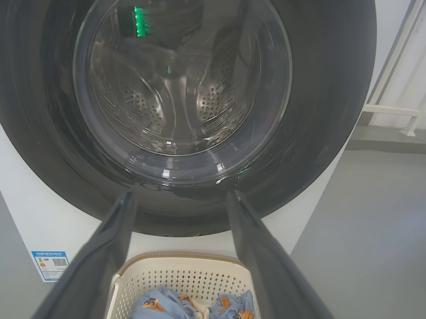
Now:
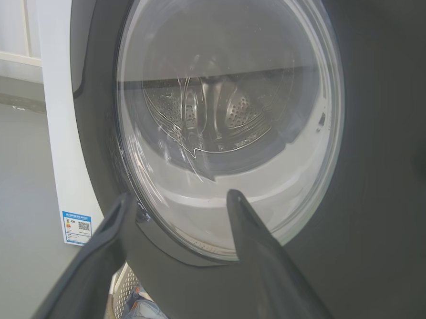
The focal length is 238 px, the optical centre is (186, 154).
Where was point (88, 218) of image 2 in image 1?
[63, 253]
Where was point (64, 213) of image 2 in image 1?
[34, 253]
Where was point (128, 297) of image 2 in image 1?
out of view
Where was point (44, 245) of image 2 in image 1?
[21, 289]
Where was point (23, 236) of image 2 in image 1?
out of view
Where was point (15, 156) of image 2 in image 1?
out of view
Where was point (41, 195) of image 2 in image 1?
[11, 232]
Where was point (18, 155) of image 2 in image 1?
out of view
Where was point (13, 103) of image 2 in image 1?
out of view
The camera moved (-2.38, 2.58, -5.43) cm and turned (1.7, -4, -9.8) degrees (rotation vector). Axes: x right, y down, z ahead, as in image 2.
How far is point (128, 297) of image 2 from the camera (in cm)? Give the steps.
In image 1: out of view, so can't triangulate
Estimated depth ≈ 46.8 cm
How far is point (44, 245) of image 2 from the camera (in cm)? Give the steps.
In image 1: (21, 289)
Lens distortion: too large to triangulate
Estimated depth ≈ 59.1 cm
